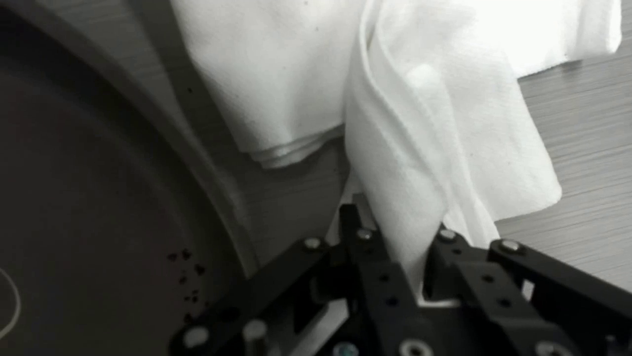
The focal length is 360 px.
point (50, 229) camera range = 18.5 centimetres.
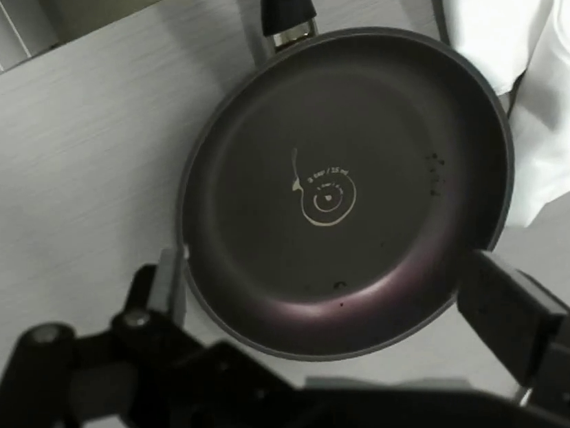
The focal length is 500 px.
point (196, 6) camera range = 42.6 centimetres.
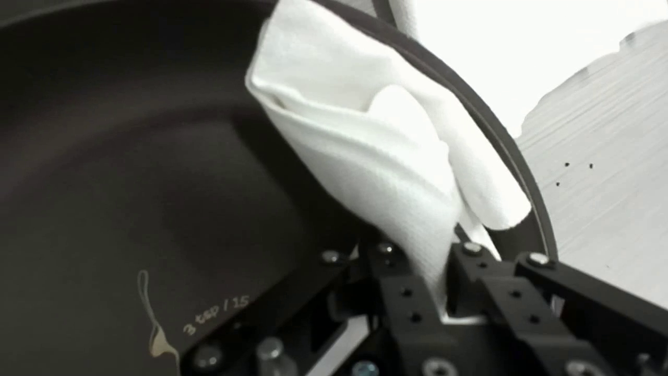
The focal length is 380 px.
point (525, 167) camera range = 17.6 centimetres.
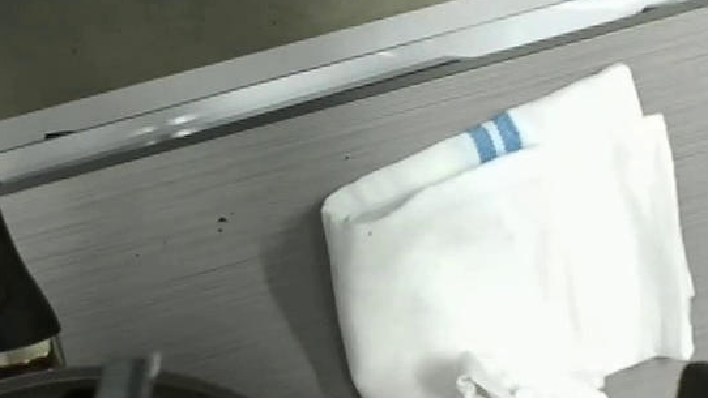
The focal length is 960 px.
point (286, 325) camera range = 51.2 centimetres.
